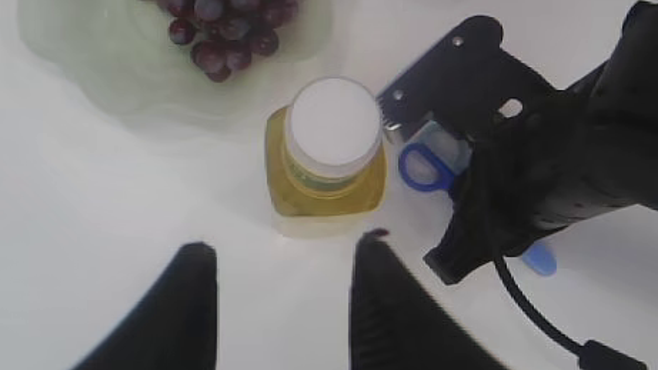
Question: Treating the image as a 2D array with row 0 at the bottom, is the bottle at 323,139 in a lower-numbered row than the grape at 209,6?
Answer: Yes.

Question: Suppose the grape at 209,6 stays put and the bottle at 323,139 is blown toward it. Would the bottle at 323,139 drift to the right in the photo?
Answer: No.

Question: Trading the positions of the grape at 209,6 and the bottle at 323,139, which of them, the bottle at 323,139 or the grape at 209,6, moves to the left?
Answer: The bottle.

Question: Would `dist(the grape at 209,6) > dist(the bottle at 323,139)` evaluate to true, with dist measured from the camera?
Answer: Yes.

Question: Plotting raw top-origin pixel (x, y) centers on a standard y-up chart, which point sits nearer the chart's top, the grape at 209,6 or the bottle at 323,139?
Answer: The bottle.

